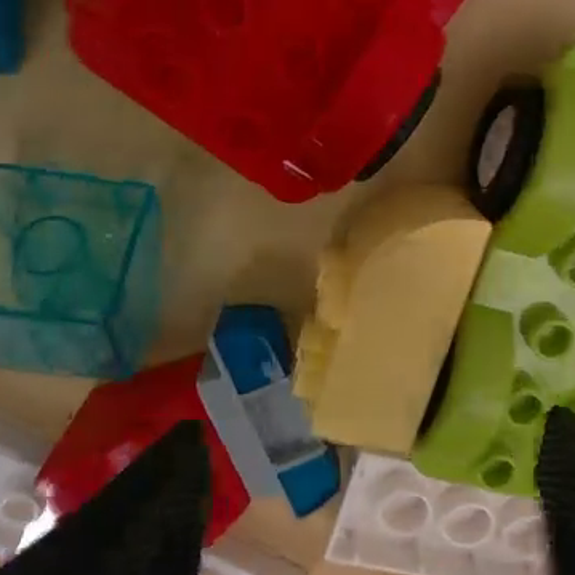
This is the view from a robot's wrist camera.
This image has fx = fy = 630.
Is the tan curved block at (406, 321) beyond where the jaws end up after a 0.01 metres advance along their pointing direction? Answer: yes
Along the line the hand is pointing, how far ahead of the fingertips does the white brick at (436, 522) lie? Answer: Roughly 0.029 metres ahead of the tips.
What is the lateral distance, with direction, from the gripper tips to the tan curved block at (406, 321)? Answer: From here, 0.006 metres right.
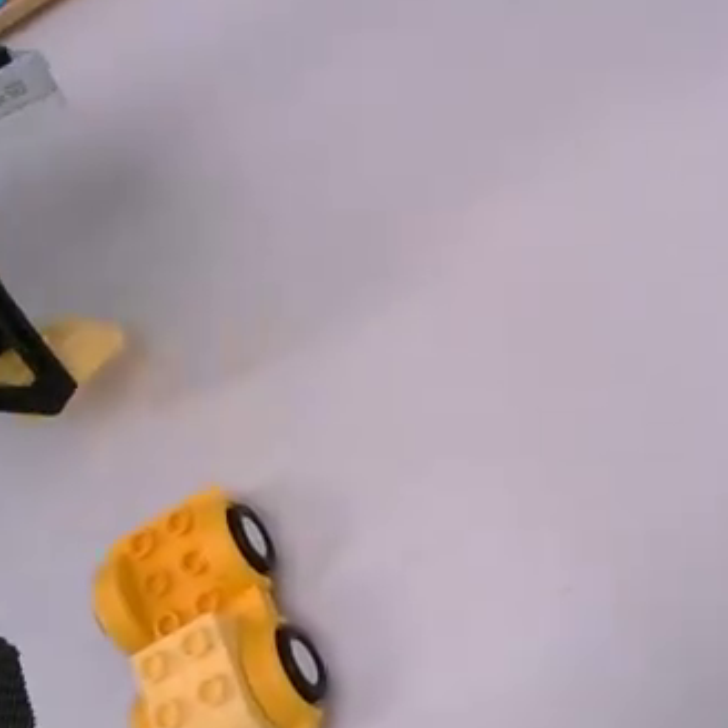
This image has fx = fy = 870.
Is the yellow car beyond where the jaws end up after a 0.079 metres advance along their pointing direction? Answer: yes
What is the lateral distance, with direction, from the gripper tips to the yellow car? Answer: From here, 0.071 metres left.
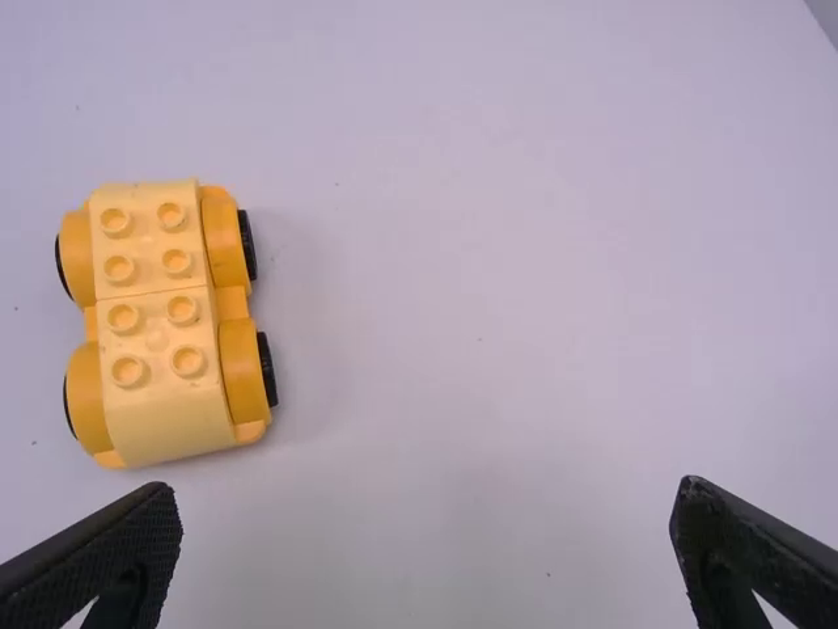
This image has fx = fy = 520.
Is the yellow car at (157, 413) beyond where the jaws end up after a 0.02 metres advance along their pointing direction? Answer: yes
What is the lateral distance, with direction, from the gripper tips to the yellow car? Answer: From here, 0.077 metres left.
